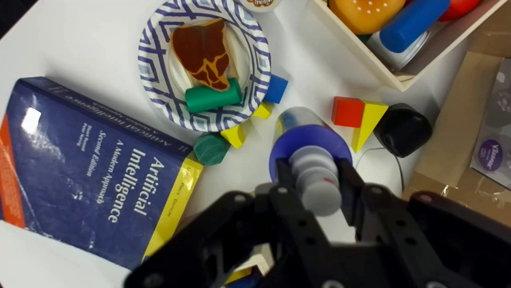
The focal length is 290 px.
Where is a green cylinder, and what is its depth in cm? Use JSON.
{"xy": [213, 97], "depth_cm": 32.6}
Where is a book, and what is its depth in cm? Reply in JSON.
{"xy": [108, 176], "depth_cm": 35.9}
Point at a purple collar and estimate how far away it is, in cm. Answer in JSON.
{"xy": [311, 135], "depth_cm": 17.1}
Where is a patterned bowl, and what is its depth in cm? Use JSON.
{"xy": [153, 56], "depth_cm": 32.9}
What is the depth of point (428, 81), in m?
0.34
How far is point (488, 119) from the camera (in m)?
0.30
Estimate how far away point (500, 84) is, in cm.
29.2
